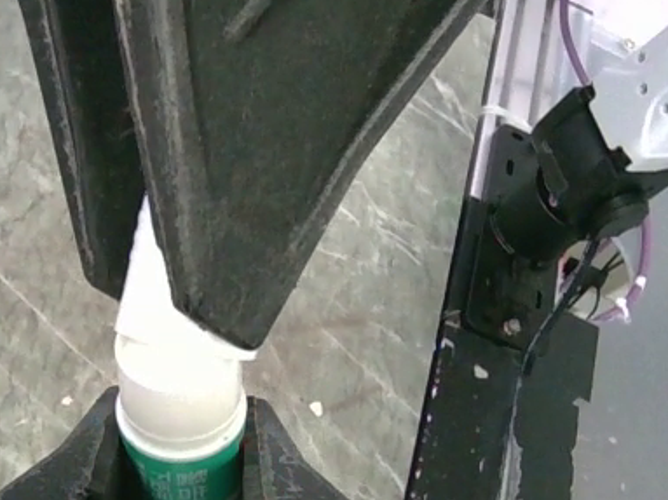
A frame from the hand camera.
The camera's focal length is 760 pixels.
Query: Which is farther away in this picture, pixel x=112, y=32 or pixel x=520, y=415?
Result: pixel x=520, y=415
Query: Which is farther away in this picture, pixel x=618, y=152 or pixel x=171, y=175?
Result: pixel x=618, y=152
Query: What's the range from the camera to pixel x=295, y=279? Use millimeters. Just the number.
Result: 95
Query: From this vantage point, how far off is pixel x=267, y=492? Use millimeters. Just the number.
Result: 91
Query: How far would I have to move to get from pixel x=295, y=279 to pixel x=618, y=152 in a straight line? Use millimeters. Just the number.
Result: 432
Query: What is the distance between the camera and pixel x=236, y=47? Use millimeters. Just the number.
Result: 87
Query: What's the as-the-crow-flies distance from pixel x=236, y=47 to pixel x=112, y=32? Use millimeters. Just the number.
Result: 18
